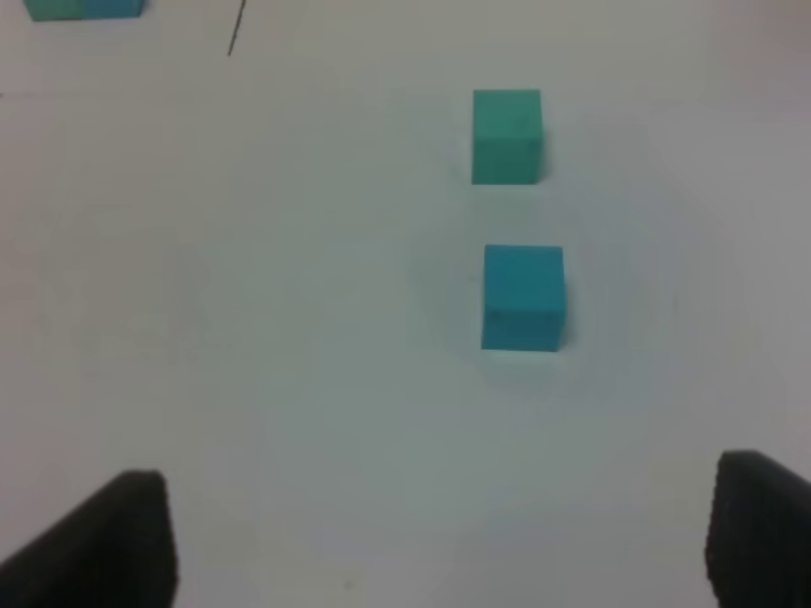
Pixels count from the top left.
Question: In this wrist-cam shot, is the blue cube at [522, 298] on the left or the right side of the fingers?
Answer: Right, I think.

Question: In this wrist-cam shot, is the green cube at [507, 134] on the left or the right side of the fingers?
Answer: Right, I think.

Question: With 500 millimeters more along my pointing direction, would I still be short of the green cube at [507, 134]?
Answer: Nope

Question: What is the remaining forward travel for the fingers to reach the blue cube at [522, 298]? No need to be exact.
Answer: Approx. 25 centimeters.

